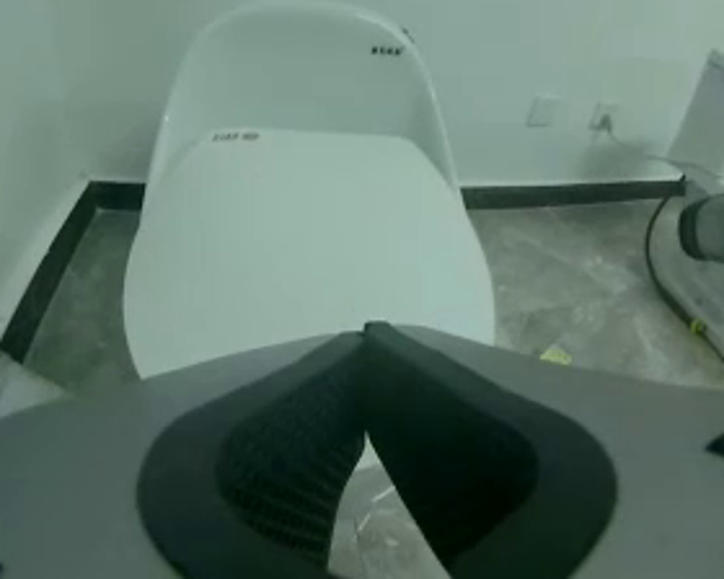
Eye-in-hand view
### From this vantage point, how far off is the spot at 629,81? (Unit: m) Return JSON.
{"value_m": 0.873}

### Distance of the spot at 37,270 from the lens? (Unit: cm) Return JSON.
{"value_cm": 65.8}

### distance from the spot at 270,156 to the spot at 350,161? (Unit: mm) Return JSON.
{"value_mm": 97}

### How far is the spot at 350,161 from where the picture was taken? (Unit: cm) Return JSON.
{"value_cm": 45.0}

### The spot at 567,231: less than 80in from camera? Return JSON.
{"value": true}

